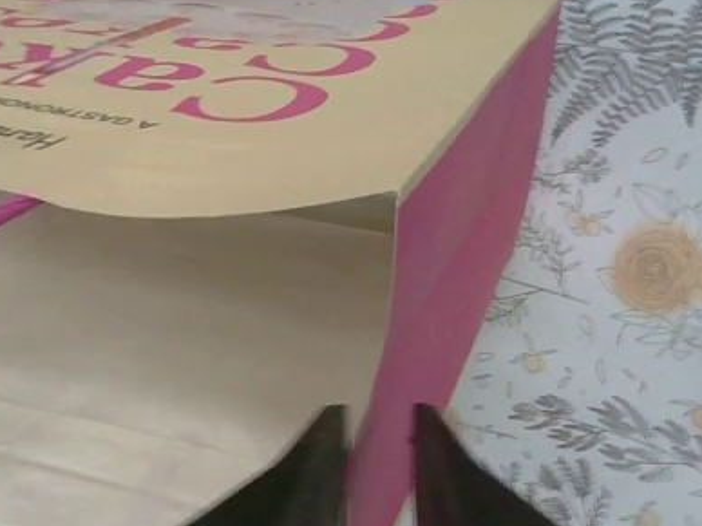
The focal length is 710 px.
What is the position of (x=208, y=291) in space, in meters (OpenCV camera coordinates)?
(-0.053, 0.011, 0.267)

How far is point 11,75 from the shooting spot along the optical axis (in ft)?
0.576

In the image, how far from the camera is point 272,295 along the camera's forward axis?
26.7 cm

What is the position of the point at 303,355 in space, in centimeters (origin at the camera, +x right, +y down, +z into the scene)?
(-1.6, 3.2, 24.4)

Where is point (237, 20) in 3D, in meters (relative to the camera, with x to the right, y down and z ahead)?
(-0.035, -0.075, 0.230)

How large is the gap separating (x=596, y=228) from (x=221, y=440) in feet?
0.756

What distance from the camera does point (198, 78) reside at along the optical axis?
17.7cm

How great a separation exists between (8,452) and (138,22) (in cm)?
13.5

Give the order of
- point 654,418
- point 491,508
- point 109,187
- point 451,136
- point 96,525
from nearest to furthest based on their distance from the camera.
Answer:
1. point 491,508
2. point 109,187
3. point 451,136
4. point 96,525
5. point 654,418

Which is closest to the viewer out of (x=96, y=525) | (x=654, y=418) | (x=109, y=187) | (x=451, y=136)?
(x=109, y=187)

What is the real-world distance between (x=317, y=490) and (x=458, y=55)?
142mm

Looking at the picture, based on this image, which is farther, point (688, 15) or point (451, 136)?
point (688, 15)

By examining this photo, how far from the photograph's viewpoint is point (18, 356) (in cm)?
24.3

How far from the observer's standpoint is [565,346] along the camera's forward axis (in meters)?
0.362

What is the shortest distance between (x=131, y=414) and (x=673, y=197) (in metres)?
0.275

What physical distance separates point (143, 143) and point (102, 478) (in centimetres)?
11.2

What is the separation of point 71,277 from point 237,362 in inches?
3.04

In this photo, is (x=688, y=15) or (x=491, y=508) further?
(x=688, y=15)

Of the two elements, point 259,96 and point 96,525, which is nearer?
point 259,96

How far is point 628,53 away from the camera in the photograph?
0.361m

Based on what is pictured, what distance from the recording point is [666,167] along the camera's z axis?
0.353m

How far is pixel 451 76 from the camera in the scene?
184 millimetres

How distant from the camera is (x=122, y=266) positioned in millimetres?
276
